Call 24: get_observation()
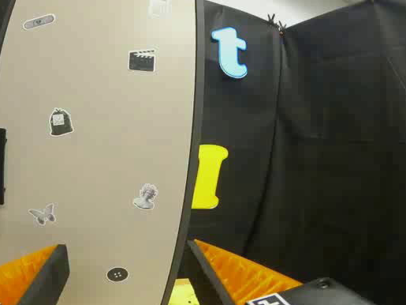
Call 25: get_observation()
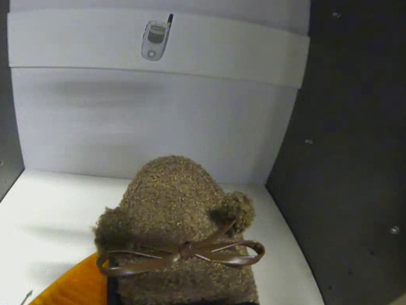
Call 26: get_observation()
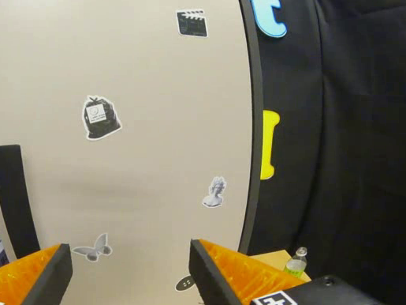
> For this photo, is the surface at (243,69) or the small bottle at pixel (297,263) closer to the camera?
The surface at (243,69).
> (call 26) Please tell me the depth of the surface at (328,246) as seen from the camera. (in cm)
Roughly 99.9 centimeters.
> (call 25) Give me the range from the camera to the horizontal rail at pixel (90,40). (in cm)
Roughly 22.3 centimeters.
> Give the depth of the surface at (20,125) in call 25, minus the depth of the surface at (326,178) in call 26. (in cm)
-76.7 centimeters.
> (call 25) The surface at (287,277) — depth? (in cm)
Roughly 21.1 centimeters.
